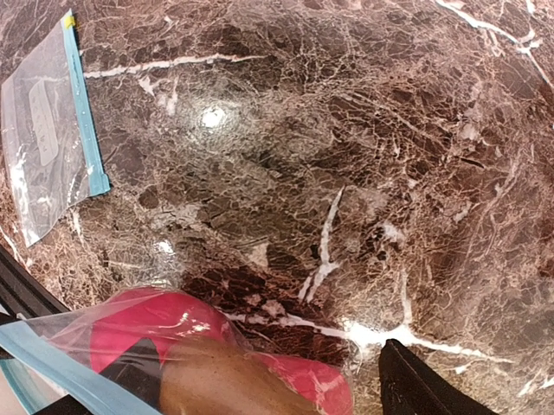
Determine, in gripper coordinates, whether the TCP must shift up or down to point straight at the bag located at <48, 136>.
up
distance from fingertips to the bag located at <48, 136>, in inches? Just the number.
10.2
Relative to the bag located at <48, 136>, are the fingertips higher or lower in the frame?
lower
